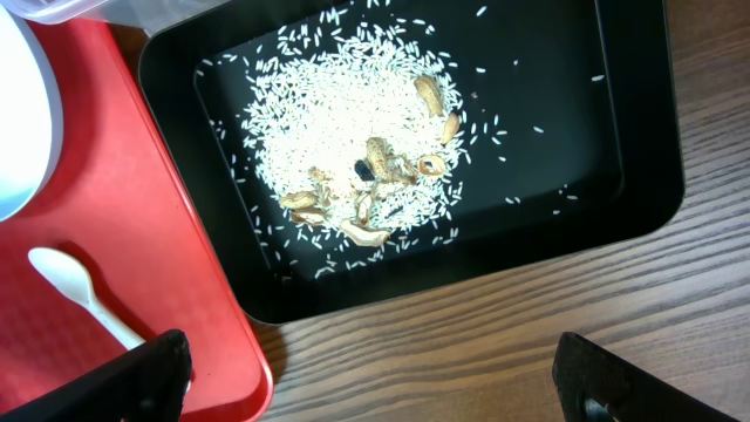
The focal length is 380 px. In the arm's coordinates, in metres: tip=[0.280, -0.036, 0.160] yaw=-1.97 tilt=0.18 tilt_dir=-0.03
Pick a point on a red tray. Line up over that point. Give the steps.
Red tray: pixel (110, 212)
Spot straight below the gripper: (389, 199)
Error right in the picture ≈ -0.207 m
Error up in the picture ≈ -0.017 m
Picture right, in the arm's axes = (cos(yaw), sin(yaw)) = (cos(-1.97), sin(-1.97)) = (-0.389, -0.921)
Picture up, in the arm's axes = (-sin(yaw), cos(yaw)) = (0.921, -0.389)
Move = error right × picture right + error up × picture up = -0.207 × (-0.389, -0.921) + (-0.017) × (0.921, -0.389) = (0.065, 0.197) m
Target = tip + move = (0.280, -0.036) + (0.065, 0.197) = (0.345, 0.161) m
Length of the move = √(0.065² + 0.197²) = 0.207 m
Lined up to begin with (within 0.02 m)? 0.207 ≥ 0.02, so no
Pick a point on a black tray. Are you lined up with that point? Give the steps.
Black tray: pixel (602, 156)
Spot straight below the gripper: (389, 199)
Error right in the picture ≈ 0.133 m
Error up in the picture ≈ 0.031 m
Picture right, in the arm's axes = (cos(yaw), sin(yaw)) = (cos(-1.97), sin(-1.97)) = (-0.389, -0.921)
Picture up, in the arm's axes = (-sin(yaw), cos(yaw)) = (0.921, -0.389)
Move = error right × picture right + error up × picture up = 0.133 × (-0.389, -0.921) + 0.031 × (0.921, -0.389) = (-0.023, -0.135) m
Target = tip + move = (0.280, -0.036) + (-0.023, -0.135) = (0.257, -0.171) m
Length of the move = √((-0.023)² + (-0.135)²) = 0.137 m
Lined up (within 0.02 m)? 0.137 ≥ 0.02, so no
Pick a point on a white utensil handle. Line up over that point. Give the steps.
White utensil handle: pixel (108, 317)
Spot straight below the gripper: (389, 199)
Error right in the picture ≈ -0.217 m
Error up in the picture ≈ -0.099 m
Picture right, in the arm's axes = (cos(yaw), sin(yaw)) = (cos(-1.97), sin(-1.97)) = (-0.389, -0.921)
Picture up, in the arm's axes = (-sin(yaw), cos(yaw)) = (0.921, -0.389)
Move = error right × picture right + error up × picture up = -0.217 × (-0.389, -0.921) + (-0.099) × (0.921, -0.389) = (-0.007, 0.238) m
Target = tip + move = (0.280, -0.036) + (-0.007, 0.238) = (0.273, 0.202) m
Length of the move = √((-0.007)² + 0.238²) = 0.238 m
Lined up to begin with (within 0.02 m)? 0.238 ≥ 0.02, so no
